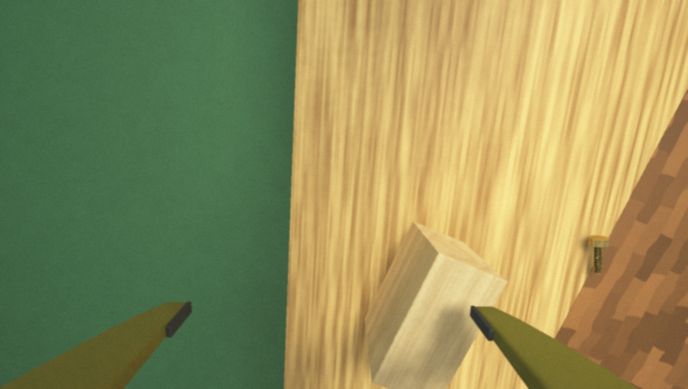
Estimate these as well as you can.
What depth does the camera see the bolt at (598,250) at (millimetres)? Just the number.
176
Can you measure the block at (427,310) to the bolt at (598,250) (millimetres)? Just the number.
118
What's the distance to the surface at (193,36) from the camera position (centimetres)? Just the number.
98.5
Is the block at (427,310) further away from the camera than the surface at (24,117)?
nope
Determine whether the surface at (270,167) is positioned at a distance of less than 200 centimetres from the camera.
yep
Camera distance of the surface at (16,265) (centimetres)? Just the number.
113.1
